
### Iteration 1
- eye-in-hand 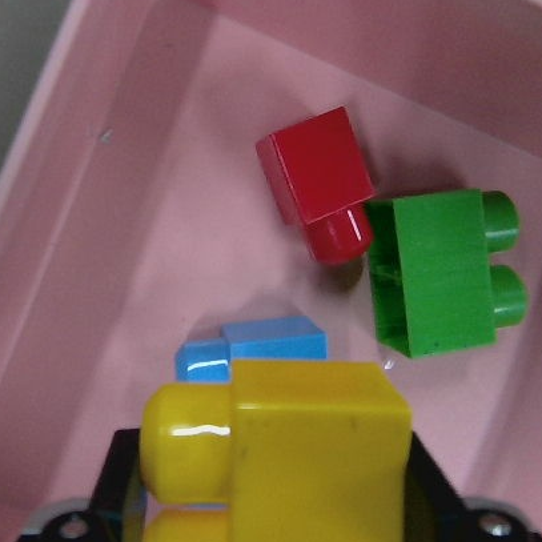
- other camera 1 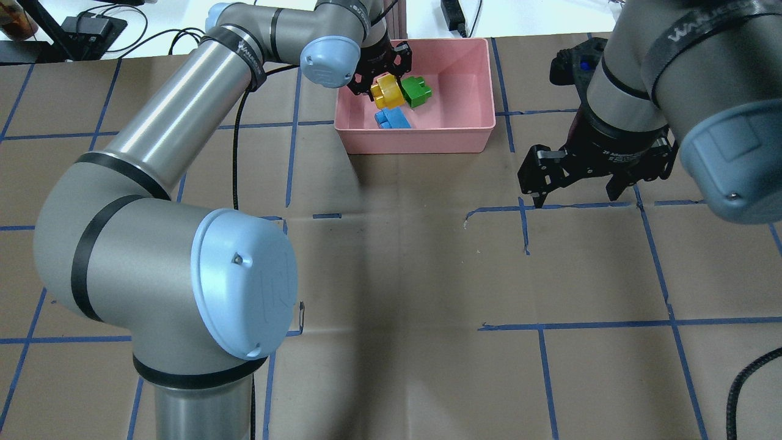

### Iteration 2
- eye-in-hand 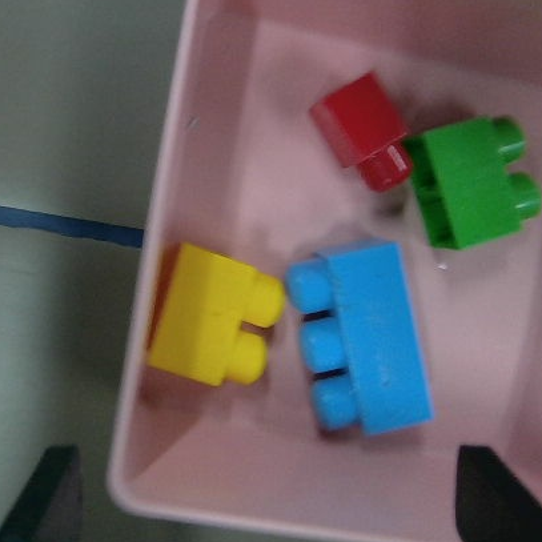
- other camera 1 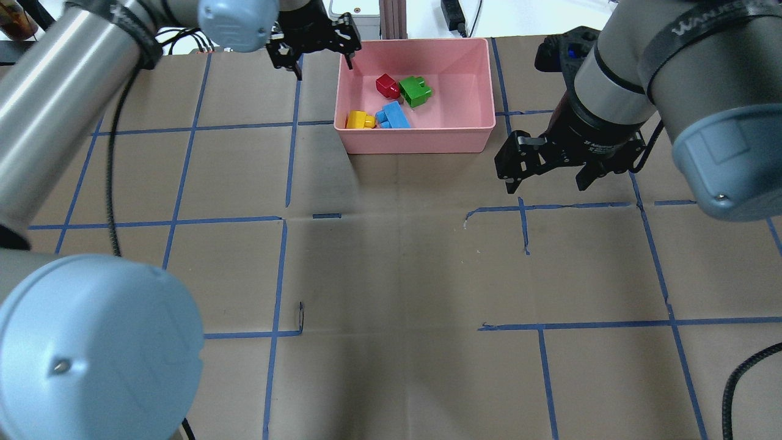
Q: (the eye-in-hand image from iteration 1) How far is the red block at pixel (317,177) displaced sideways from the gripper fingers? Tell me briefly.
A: About 0.9 inches right.
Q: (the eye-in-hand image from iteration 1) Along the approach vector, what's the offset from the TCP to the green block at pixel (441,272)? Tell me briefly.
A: About 3.3 inches, forward only.
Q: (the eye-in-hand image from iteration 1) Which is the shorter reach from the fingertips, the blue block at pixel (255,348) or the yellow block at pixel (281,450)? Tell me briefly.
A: Closest is the yellow block.
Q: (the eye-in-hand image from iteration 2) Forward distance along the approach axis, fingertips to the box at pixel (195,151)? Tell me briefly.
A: Approximately 7.2 inches.
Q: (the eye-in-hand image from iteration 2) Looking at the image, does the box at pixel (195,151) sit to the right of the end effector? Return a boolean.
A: False
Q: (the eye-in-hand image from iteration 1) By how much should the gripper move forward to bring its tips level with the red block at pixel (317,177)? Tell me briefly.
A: Approximately 3.2 inches.
